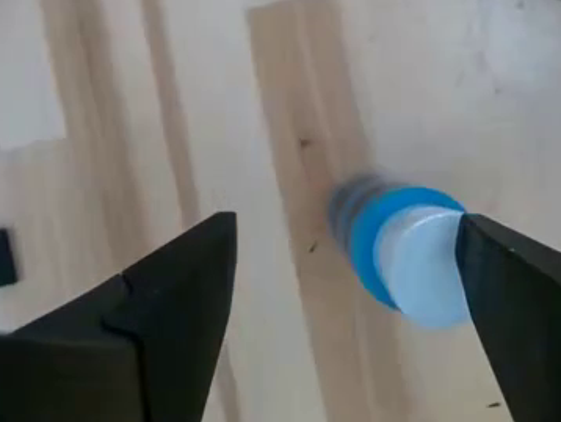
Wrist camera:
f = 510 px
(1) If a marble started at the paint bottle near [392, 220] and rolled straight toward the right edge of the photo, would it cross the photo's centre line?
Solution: No.
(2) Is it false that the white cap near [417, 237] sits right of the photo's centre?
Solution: No.
